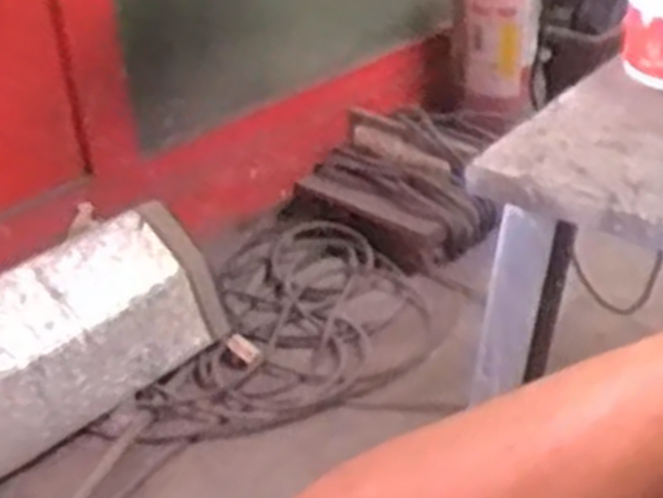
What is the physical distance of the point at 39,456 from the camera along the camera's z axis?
145.1cm

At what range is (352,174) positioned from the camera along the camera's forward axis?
6.076 feet

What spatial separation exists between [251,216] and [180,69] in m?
0.288

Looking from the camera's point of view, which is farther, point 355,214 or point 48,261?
point 355,214

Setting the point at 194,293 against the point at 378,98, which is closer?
the point at 194,293

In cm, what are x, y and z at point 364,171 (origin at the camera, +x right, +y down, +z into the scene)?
(5.5, -13.0, 184.7)

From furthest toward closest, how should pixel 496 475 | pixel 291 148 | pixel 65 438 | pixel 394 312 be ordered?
pixel 291 148, pixel 394 312, pixel 65 438, pixel 496 475

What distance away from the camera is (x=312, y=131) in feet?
6.368

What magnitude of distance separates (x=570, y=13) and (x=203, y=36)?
0.721 meters

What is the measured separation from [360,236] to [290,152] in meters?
0.212

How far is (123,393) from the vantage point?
1517 mm

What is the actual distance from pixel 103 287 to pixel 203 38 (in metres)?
0.487

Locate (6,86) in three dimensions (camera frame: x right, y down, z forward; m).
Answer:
(-0.466, -0.234, 1.574)

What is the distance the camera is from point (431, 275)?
1773mm

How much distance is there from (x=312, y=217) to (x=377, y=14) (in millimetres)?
421

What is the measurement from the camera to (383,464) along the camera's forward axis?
407 millimetres

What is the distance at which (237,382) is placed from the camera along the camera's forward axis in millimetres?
1555

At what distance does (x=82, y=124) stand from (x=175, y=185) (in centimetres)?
19.3

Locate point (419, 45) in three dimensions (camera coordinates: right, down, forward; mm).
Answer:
(164, -381, 2076)

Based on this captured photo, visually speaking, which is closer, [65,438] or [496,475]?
[496,475]

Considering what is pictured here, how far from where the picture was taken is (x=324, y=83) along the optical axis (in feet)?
6.380

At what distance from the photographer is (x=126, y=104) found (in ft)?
5.546

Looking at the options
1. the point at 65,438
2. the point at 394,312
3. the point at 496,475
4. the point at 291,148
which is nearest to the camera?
the point at 496,475
